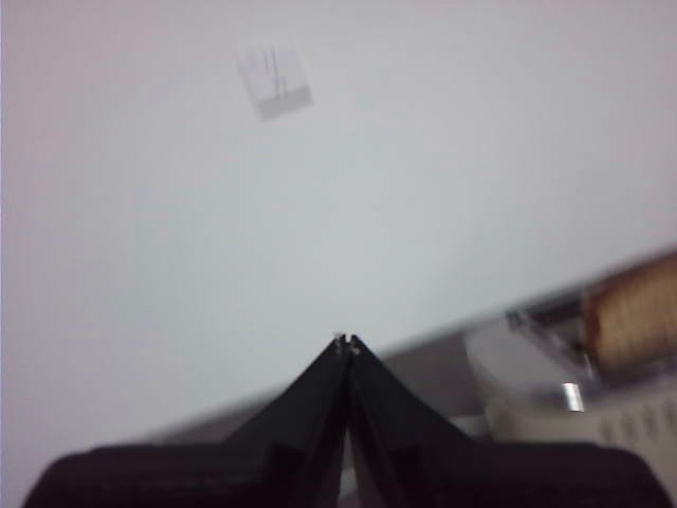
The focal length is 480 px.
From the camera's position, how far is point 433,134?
2.461 ft

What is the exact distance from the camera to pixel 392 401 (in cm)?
9.3

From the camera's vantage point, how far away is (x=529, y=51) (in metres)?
0.729

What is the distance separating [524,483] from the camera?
52 millimetres

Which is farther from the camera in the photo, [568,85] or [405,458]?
[568,85]

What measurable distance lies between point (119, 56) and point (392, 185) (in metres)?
0.444

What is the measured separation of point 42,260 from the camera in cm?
74.2

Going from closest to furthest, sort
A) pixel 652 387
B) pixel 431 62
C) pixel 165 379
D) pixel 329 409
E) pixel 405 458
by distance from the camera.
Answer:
pixel 405 458 → pixel 329 409 → pixel 652 387 → pixel 431 62 → pixel 165 379

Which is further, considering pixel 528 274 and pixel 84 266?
pixel 528 274

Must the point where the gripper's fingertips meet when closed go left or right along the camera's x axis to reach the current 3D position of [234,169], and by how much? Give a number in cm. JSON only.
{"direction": "left", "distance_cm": 17.3}

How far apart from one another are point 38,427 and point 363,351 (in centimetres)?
89.9

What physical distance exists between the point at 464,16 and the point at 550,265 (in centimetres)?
41.5

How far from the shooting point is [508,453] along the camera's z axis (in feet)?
0.184

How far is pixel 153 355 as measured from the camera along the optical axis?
791 mm

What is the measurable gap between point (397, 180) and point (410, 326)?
0.248m

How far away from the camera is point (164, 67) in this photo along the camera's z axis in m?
0.703

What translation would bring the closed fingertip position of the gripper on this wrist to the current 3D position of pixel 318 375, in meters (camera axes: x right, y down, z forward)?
(-0.006, 0.000, -0.027)

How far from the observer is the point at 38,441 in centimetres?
81.0

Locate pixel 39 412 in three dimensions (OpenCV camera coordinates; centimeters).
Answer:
(-50.8, 26.1, 79.9)

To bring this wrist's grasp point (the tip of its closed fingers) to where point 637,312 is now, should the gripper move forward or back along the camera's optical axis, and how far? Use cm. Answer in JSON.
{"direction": "forward", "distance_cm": 17.5}

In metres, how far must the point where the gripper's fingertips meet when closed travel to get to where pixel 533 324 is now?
0.313

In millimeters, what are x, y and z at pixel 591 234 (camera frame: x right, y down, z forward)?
(403, -33, 794)

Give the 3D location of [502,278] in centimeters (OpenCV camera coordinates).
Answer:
(26.2, 4.0, 80.4)

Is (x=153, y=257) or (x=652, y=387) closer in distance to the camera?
(x=652, y=387)

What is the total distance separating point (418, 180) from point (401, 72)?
165mm

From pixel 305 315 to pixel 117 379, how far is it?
32.4cm

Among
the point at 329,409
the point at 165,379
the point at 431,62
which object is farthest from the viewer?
the point at 165,379
